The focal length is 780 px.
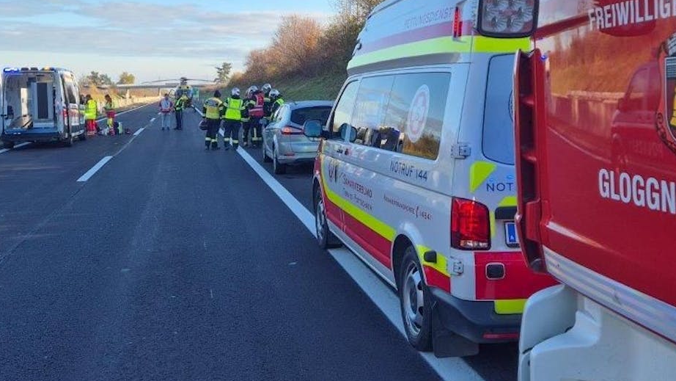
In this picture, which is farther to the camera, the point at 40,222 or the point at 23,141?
the point at 23,141

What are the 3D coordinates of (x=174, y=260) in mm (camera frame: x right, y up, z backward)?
(-1676, -709, -8200)

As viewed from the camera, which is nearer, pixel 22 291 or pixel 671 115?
pixel 671 115

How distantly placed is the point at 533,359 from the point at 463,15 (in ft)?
7.99

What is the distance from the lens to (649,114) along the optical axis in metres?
2.04

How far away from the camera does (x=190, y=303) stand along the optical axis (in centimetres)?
657

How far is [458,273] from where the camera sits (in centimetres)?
445

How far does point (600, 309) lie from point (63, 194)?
12.3m

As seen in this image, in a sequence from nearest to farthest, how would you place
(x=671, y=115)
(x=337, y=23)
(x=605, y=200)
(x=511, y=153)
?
(x=671, y=115), (x=605, y=200), (x=511, y=153), (x=337, y=23)

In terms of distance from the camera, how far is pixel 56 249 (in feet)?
28.9

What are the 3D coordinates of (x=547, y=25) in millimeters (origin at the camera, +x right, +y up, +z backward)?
(714, 562, -2621)

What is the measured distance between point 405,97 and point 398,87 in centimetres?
22

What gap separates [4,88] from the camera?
25.5m

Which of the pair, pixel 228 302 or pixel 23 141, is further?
pixel 23 141

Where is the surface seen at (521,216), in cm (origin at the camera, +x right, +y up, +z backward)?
(68, -10, -289)

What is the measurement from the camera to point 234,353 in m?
5.32

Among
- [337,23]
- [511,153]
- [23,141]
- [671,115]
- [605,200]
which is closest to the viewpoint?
[671,115]

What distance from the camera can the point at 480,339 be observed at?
4.46 metres

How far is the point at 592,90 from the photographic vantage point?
91.5 inches

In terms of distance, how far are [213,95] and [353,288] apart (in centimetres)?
1791

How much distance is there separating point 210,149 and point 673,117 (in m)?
21.9

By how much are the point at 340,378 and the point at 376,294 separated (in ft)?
6.18

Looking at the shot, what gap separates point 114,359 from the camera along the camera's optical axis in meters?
5.27
